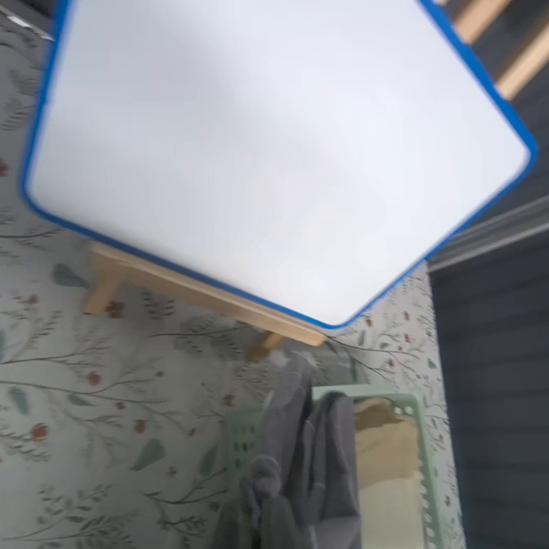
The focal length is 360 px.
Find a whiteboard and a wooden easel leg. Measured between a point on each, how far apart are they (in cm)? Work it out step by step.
Whiteboard: pixel (274, 143), depth: about 22.0 cm
Wooden easel leg: pixel (98, 291), depth: about 29.1 cm
Difference in the image plane: about 16.1 cm
Depth difference = 29.1 - 22.0 = 7.1 cm
Distance = sqrt(difference in the image plane^2 + depth difference^2) = sqrt(16.1^2 + 7.1^2) = 17.6 cm
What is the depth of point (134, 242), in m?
0.256
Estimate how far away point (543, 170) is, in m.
0.550
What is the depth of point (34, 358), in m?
0.279
